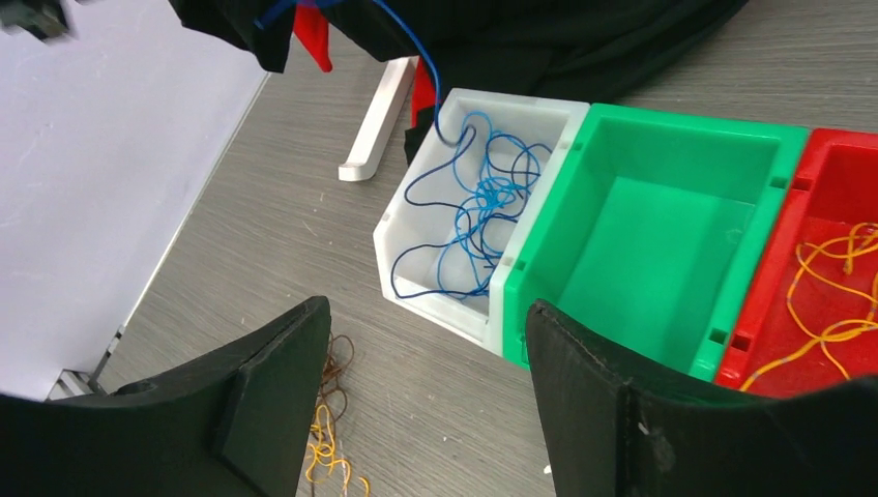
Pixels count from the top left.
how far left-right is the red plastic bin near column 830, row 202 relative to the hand The horizontal offset in the image from the tool tip to the red plastic bin near column 830, row 202 is 23.7cm right.
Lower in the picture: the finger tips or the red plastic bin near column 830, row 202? In the picture, the finger tips appear lower than the red plastic bin near column 830, row 202.
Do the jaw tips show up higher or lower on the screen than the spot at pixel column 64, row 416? The jaw tips are higher in the image.
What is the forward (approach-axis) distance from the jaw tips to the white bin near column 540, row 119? The approach depth from the fingertips to the white bin near column 540, row 119 is about 20.5cm.
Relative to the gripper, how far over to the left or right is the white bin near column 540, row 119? The lateral shift required before the jaws line up with the white bin near column 540, row 119 is 8.3cm right.
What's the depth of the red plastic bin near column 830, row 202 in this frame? The red plastic bin near column 830, row 202 sits 26.0cm from the camera.
